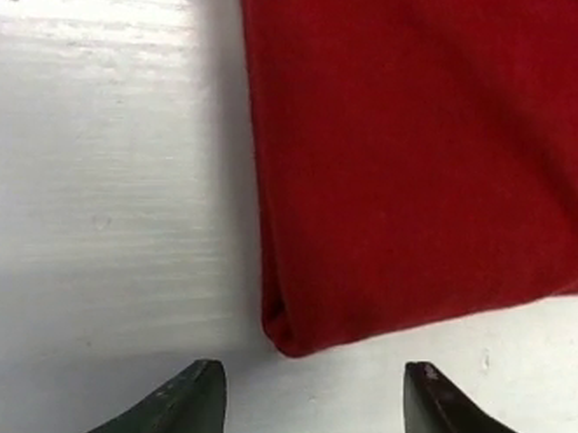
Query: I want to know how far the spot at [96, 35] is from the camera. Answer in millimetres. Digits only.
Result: 134
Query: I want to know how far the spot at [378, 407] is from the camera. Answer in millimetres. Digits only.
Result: 174
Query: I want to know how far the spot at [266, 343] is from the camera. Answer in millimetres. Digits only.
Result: 158
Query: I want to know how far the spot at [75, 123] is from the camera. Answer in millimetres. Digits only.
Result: 134
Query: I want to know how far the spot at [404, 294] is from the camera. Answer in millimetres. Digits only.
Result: 160
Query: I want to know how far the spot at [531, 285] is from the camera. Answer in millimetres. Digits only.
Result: 177
